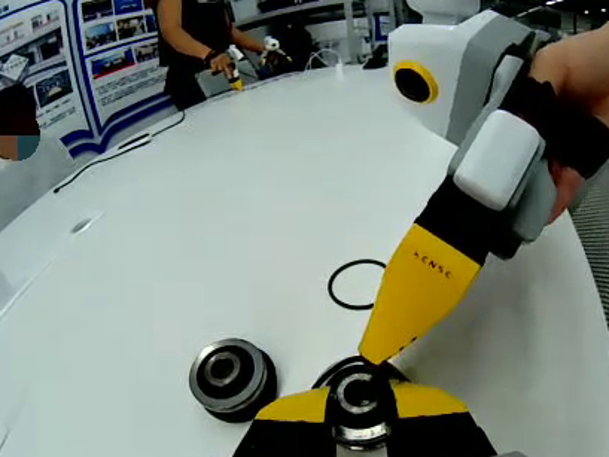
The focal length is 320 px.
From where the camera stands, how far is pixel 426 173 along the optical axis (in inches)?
12.20

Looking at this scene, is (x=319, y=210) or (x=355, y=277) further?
(x=319, y=210)

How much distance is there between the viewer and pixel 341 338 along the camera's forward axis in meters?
0.17

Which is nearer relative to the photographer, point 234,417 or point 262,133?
point 234,417

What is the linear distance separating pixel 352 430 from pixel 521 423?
7.9 centimetres

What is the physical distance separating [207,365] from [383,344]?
92mm

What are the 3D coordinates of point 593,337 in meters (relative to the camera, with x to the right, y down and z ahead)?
(0.161, 0.061, 0.114)

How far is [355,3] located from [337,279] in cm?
277.3

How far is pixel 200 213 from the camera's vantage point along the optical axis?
33.0cm

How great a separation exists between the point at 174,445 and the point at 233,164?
0.37 m

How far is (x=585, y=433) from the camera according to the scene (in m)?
0.08

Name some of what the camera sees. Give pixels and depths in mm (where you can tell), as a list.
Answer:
- black rubber ring (340,368)
- bench (212,191): 375 mm
- metal wheel (359,398): 115 mm

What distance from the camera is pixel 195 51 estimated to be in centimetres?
110.7

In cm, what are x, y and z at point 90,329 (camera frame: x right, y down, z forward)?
(-18.3, 7.9, 21.0)

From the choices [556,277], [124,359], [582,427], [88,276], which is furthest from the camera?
[88,276]

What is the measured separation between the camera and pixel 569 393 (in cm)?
9.7

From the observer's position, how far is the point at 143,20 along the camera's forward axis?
1868 mm

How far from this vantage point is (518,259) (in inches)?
7.14
